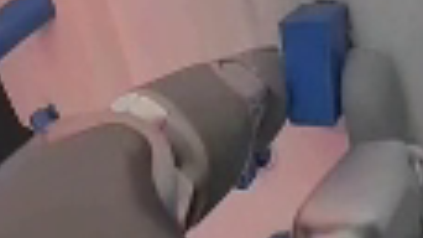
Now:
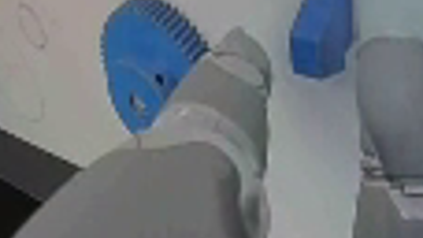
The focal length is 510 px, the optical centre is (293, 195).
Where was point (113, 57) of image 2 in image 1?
out of view
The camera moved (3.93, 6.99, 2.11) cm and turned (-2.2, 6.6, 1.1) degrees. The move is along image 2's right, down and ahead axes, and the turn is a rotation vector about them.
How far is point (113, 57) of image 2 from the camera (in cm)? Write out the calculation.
In image 1: out of view, so can't triangulate
Depth by eye ≈ 19.9 cm
